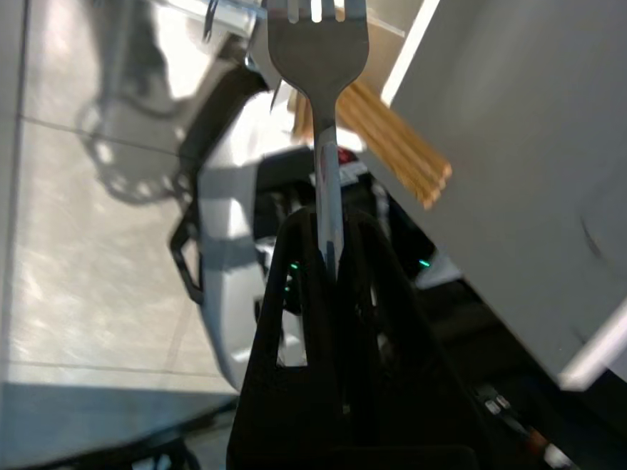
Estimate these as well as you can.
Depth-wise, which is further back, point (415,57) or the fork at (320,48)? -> point (415,57)
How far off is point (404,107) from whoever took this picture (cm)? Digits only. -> 33.2
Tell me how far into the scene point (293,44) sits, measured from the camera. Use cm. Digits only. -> 12.6
